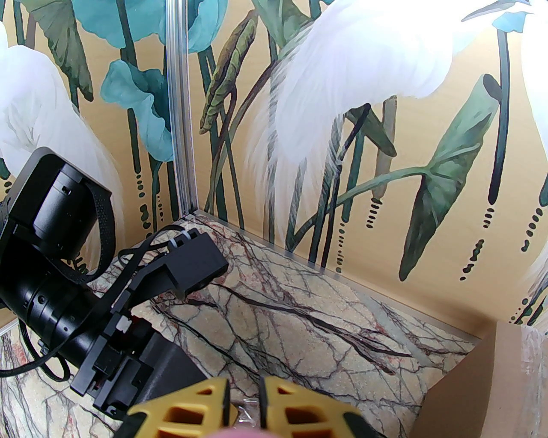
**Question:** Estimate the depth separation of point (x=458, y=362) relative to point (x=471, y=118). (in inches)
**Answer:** Just about 2.0 inches.

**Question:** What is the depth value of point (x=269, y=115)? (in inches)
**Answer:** That's 18.7 inches.

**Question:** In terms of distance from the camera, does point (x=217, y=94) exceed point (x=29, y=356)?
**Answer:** Yes

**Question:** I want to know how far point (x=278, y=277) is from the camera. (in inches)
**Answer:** Point (x=278, y=277) sits about 19.6 inches away.

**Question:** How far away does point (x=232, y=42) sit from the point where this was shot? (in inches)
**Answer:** 17.6 inches from the camera.

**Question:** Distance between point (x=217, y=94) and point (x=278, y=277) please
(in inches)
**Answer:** They're about 14.5 inches apart.

